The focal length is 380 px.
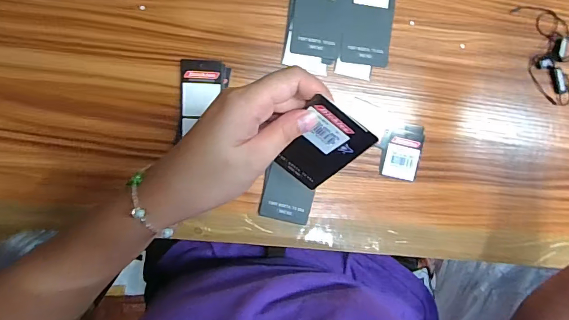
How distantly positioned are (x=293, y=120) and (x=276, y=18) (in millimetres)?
166

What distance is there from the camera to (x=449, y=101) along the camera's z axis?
40.2 centimetres

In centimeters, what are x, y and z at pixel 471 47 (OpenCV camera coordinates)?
(19.3, -11.6, 39.6)

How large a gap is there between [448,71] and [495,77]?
52mm

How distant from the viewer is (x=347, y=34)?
37.7 centimetres

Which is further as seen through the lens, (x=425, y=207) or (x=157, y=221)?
(x=425, y=207)

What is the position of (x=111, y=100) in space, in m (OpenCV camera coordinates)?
(-0.160, -0.055, 0.354)

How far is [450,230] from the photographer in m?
0.409

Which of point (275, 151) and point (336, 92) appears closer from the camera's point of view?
point (275, 151)

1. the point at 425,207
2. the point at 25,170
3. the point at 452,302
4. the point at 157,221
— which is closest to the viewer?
the point at 157,221

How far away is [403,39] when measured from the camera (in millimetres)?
386

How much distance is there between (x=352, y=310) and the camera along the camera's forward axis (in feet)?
0.986

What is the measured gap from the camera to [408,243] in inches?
15.93

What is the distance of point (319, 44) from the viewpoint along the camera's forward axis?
373 millimetres

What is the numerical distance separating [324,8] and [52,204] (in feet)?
1.050

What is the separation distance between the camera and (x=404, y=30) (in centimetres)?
38.5

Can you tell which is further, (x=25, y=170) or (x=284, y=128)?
(x=25, y=170)

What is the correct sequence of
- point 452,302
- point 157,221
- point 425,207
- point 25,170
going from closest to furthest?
point 157,221 < point 25,170 < point 425,207 < point 452,302

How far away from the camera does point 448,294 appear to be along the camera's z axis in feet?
3.392

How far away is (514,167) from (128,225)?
38.7cm

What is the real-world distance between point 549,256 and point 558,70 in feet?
0.667

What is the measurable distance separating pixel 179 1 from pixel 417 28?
23.3cm

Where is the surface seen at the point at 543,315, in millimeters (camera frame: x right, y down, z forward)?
(236, 141, 350)
